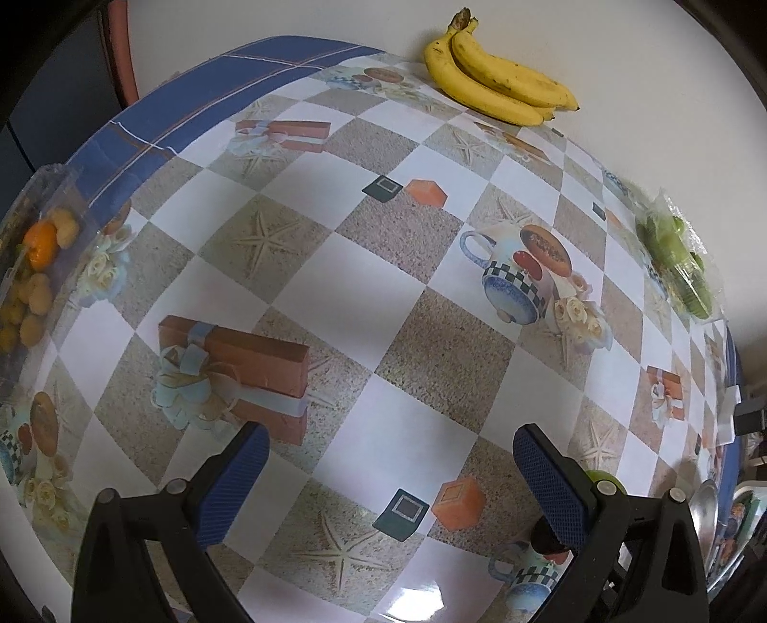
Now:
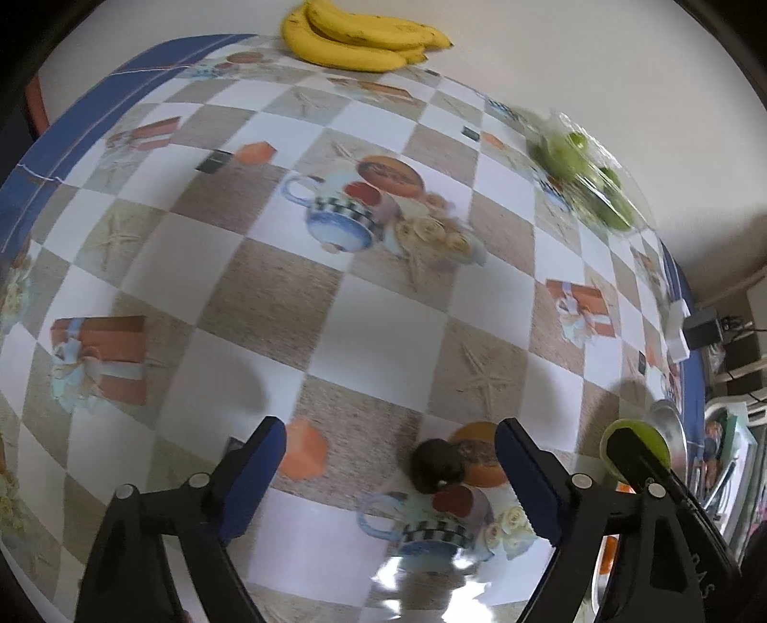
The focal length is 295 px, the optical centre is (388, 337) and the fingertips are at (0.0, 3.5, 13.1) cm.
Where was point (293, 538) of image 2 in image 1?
[431, 580]
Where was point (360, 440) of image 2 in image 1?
[509, 497]
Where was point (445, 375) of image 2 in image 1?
[575, 446]
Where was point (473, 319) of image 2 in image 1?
[598, 399]
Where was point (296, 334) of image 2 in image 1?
[475, 397]
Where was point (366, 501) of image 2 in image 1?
[500, 549]
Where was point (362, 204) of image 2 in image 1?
[529, 276]
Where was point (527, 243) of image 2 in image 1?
[638, 330]
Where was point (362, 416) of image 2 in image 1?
[514, 477]
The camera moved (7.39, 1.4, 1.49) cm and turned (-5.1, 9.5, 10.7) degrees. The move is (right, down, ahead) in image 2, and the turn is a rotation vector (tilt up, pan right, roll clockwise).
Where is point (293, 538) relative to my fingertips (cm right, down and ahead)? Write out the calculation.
Same point in image 1: (431, 580)
Lens distortion: too large to triangulate
Depth by eye ≈ 12.0 cm
Right of the camera ≈ -4.9 cm
Down from the camera ≈ 10.3 cm
Offset = (right, down, depth) − fingertips = (-4.9, 10.3, 12.0) − (0.0, 3.5, 13.1) = (-4.9, 6.8, -1.1) cm
Between the fingers? no
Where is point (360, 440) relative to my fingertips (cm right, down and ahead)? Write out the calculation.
Same point in image 1: (509, 497)
Lens distortion: too large to triangulate
Depth by eye ≈ 14.5 cm
Right of the camera ≈ -1.5 cm
Down from the camera ≈ 5.3 cm
Offset = (right, down, depth) − fingertips = (-1.5, 5.3, 14.5) − (0.0, 3.5, 13.1) = (-1.5, 1.8, 1.4) cm
Between the fingers? no
